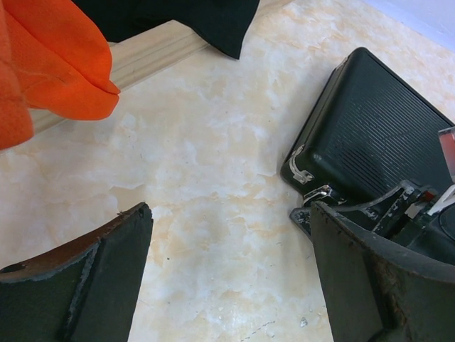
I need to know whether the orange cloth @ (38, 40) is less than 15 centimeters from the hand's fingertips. Yes
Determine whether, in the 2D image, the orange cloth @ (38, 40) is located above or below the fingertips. Above
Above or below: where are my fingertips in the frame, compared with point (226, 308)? Above
